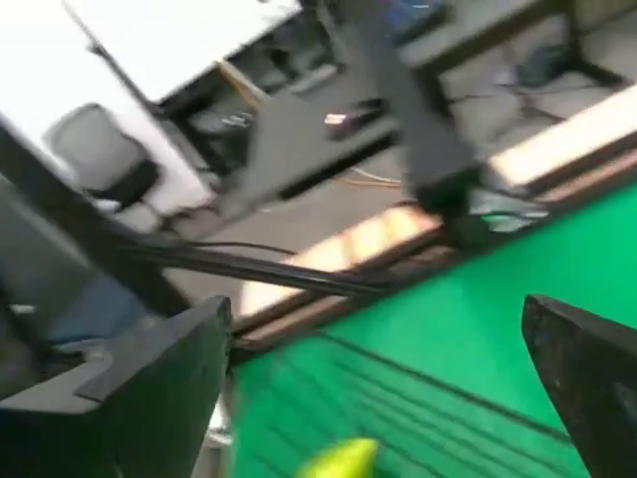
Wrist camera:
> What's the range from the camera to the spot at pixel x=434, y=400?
414 mm.
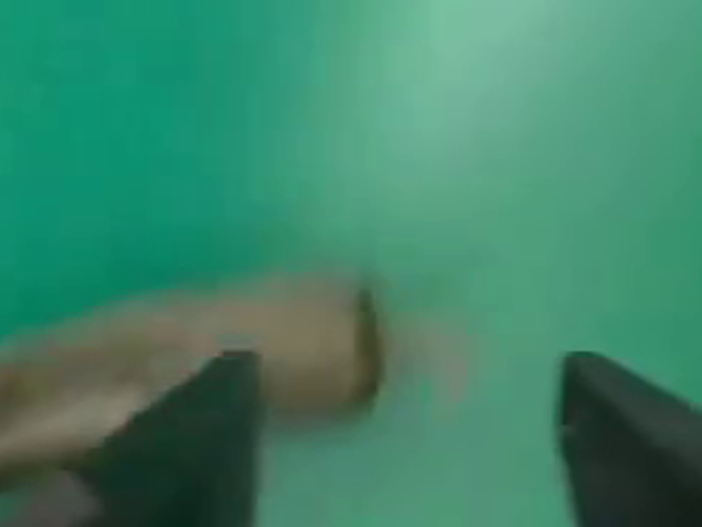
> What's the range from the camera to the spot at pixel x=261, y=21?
223 mm.
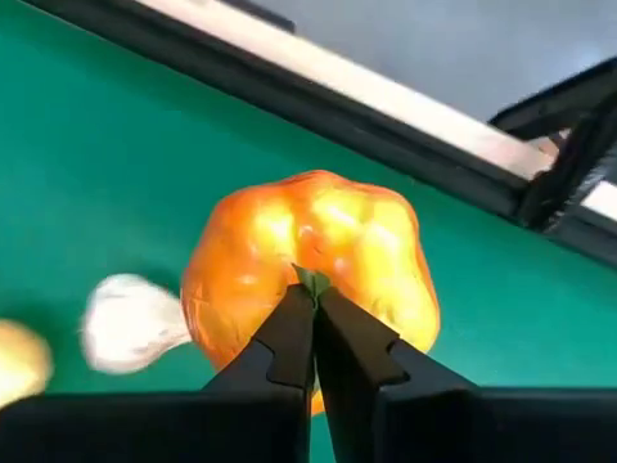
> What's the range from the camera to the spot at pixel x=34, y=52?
215 mm.
